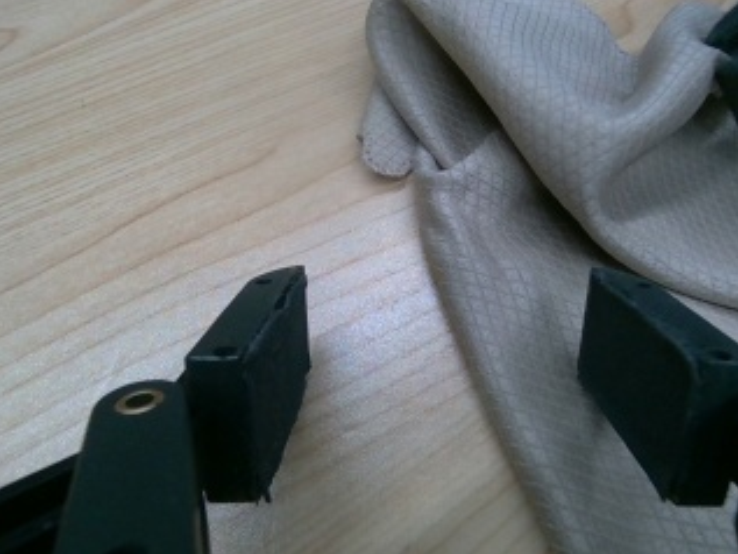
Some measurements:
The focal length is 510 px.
Depth of the spot at pixel <683, 501> from the viewer (centimetres)?
6.5 cm.
Please report the distance between the lens and the spot at pixel <485, 422>. Give it in centimetres.
10.0 cm.
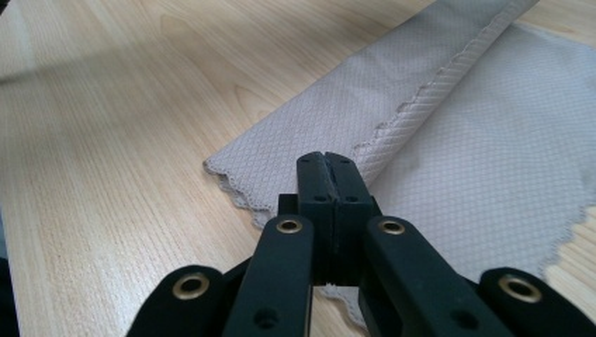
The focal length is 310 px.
Depth of the spot at pixel <70, 155> from the viewer (centimetres)?
17.3 cm.
Please report the distance between the lens and the spot at pixel <170, 56>. Give it in centimetres.
22.7 cm.
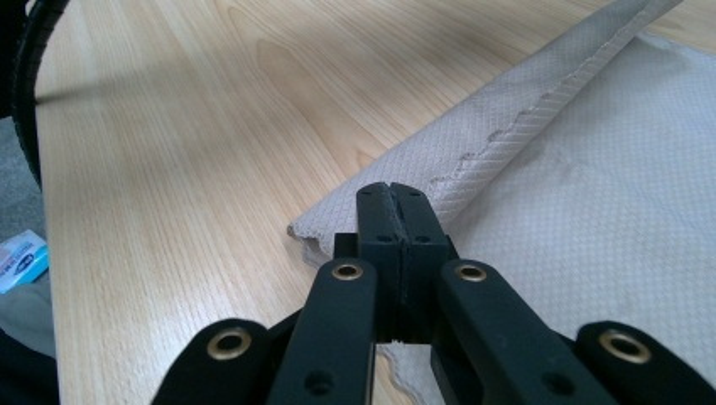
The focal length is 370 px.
Depth of the spot at pixel <537, 181> from the viewer (centimetres)?
16.4 cm.
Please report the distance between the lens and the spot at pixel <596, 299>. Give it in centimetres.
13.0 cm.
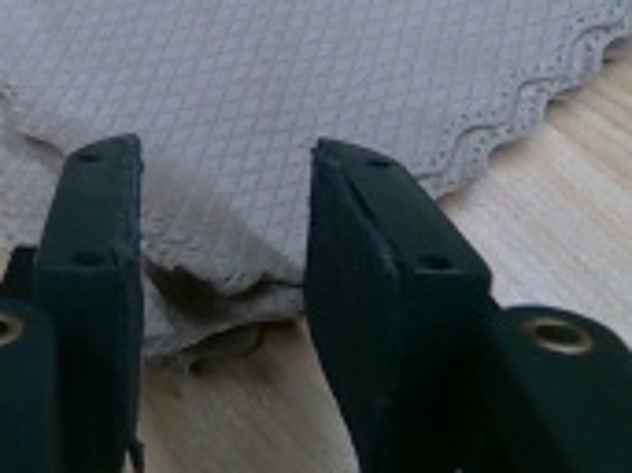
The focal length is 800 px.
Depth of the spot at pixel <367, 290> from the viewer (centimetres)?
8.3 cm.
Please report the distance between the lens and the spot at pixel <382, 64>. Give it in centimetres.
13.0 cm.
